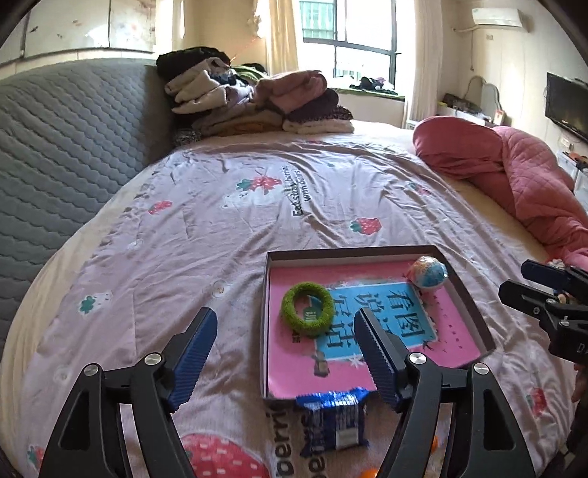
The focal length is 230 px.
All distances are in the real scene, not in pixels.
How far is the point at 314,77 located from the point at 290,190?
0.821 meters

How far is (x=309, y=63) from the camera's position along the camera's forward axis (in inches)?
102.46

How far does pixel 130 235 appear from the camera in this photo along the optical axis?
0.430 m

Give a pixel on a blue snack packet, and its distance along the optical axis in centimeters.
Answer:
(332,422), 16.2 centimeters

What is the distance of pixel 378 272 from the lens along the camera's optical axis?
364 millimetres

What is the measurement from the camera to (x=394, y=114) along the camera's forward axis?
2.508 meters

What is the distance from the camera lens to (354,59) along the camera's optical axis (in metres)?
2.592

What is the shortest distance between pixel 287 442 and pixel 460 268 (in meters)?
0.408

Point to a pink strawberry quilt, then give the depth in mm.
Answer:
[254, 202], 531 mm

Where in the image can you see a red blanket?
(520, 179)

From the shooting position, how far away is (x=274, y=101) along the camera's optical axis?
1.048m

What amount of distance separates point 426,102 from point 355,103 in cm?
94.2

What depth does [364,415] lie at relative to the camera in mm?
169

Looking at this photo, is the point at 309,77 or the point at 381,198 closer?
the point at 381,198

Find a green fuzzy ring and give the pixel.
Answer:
[309, 310]

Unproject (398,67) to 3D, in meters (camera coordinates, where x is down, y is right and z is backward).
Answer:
(-2.564, 1.560, -2.553)

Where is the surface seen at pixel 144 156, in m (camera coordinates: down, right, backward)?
(-0.372, -0.656, -0.841)

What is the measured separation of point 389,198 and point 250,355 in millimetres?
489

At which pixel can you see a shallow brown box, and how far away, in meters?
[464, 295], 0.286 meters

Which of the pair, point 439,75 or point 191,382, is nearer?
point 191,382

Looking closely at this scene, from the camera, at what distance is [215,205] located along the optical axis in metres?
0.518

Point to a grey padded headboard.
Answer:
(63, 148)

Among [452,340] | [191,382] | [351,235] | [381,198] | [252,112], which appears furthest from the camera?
[252,112]
